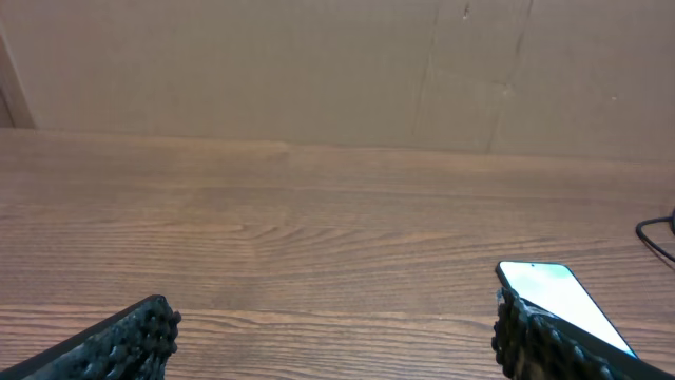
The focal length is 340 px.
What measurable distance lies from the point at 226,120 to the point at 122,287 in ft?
1.176

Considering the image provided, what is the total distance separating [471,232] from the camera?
41.4 centimetres

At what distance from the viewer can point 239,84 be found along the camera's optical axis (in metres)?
0.570

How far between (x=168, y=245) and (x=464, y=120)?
50.8 centimetres

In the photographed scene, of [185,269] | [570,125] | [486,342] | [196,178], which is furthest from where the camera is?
[570,125]

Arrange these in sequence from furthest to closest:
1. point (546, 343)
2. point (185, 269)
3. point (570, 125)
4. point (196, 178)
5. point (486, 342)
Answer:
1. point (570, 125)
2. point (196, 178)
3. point (185, 269)
4. point (486, 342)
5. point (546, 343)

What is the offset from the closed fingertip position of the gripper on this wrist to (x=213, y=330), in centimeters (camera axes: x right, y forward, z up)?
(-10.0, 18.0, -7.9)

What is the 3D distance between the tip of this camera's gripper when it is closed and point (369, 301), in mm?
230

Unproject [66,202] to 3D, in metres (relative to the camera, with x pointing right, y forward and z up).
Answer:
(-0.331, 0.414, -0.014)

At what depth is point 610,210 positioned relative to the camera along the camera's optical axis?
0.481 meters

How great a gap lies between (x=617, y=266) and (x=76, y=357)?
1.576 feet

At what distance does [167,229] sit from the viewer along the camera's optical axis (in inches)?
15.08

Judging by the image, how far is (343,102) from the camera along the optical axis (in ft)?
1.931

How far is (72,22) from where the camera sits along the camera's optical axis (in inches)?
20.45

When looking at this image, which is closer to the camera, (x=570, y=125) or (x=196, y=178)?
(x=196, y=178)

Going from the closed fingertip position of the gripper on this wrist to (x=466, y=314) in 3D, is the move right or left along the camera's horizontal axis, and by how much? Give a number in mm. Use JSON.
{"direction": "right", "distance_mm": 117}

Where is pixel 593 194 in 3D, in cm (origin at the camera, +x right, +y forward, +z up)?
(38.9, 51.8, -0.6)

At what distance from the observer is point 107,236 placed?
364 millimetres

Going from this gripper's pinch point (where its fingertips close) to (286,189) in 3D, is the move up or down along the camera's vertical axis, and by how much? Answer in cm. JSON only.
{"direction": "up", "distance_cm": 3.5}

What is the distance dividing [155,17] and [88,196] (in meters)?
0.289

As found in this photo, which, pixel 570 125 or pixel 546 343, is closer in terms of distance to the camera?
pixel 546 343

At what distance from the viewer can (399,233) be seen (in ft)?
1.322

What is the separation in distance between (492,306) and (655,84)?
566 millimetres

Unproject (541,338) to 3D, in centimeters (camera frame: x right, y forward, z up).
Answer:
(4.5, 7.6, -3.3)

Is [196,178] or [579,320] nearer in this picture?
[579,320]

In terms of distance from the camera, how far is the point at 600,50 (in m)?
0.556

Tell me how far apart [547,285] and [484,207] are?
15.1cm
